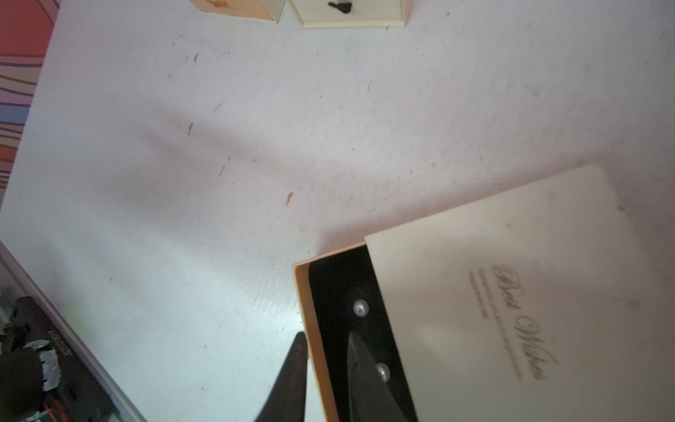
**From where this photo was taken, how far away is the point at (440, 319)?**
105 mm

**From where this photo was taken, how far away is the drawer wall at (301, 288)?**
133 mm

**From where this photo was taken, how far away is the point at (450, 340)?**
103 mm

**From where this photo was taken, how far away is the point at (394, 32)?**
161 mm

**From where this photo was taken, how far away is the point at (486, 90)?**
138 mm

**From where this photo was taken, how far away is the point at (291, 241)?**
173 mm

